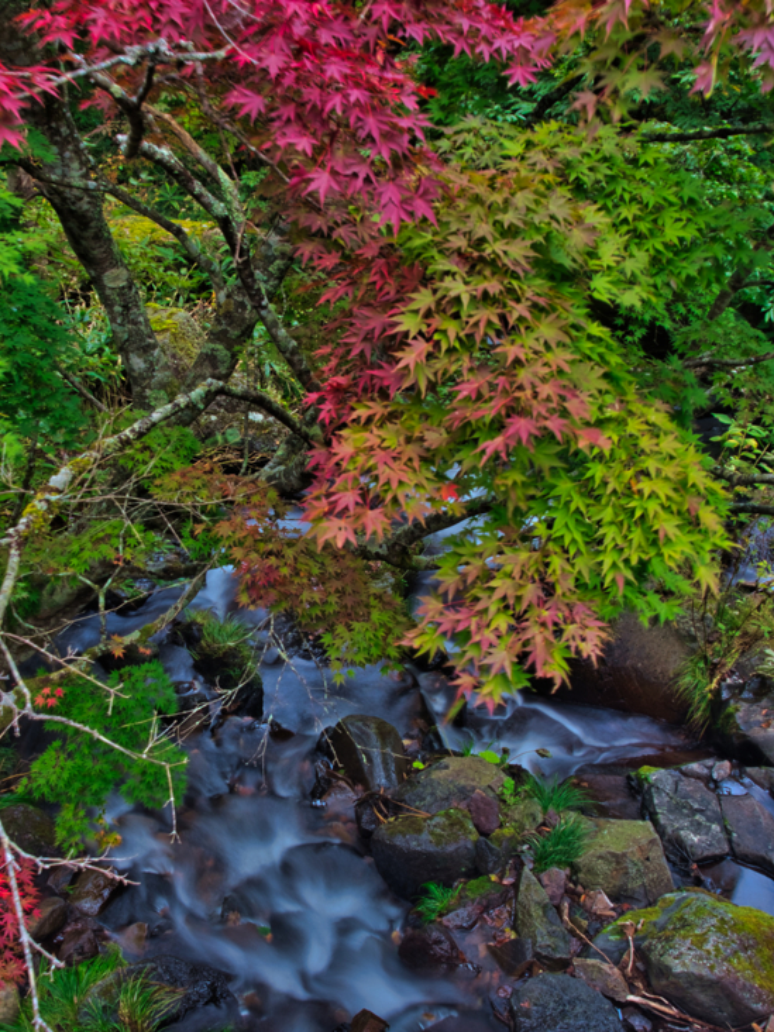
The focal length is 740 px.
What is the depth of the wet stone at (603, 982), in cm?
402.0
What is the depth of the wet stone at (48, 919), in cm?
425.6
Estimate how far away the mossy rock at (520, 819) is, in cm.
498.4
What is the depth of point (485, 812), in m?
4.94
